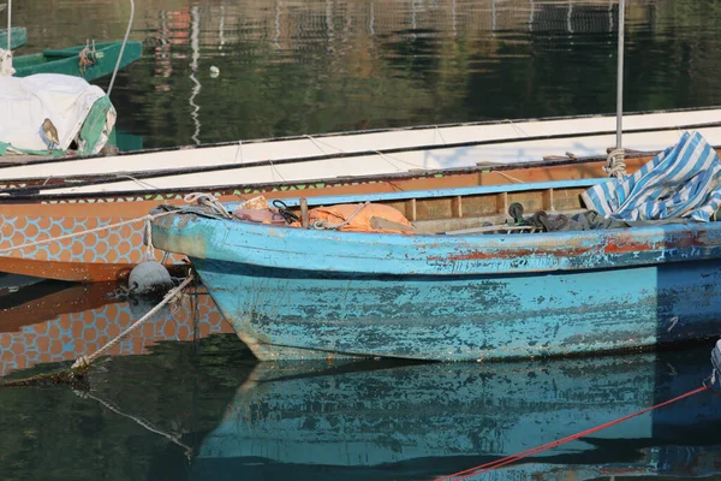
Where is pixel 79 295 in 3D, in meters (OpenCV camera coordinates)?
(-2.74, 0.53, 22.20)

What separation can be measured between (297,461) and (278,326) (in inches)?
95.7

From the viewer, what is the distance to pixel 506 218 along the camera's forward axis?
20.3 metres

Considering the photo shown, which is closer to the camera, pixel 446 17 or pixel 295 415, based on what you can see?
pixel 295 415

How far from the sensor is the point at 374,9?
258ft

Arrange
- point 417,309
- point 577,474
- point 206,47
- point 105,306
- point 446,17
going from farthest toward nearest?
point 446,17, point 206,47, point 105,306, point 417,309, point 577,474

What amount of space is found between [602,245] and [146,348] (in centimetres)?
445

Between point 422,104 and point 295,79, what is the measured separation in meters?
6.39

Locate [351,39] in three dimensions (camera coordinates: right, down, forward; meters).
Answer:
(-0.26, -5.72, 64.59)

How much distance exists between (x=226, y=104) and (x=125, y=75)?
7.12m

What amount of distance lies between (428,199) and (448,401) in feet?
12.8

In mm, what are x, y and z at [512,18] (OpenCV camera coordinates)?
(4887, -7128, 73038)

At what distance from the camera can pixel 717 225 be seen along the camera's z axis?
17165mm

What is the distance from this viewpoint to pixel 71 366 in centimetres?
1796

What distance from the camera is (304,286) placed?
16.7 m

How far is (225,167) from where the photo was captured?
25.4 meters

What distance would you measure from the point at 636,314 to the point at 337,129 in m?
23.4

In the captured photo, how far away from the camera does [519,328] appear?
17.5 metres

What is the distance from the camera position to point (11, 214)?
2145 cm

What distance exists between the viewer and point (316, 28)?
69693 mm

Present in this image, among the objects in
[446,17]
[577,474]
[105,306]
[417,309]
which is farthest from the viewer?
[446,17]

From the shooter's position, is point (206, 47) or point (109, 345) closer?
point (109, 345)

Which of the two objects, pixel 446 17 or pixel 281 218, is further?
pixel 446 17
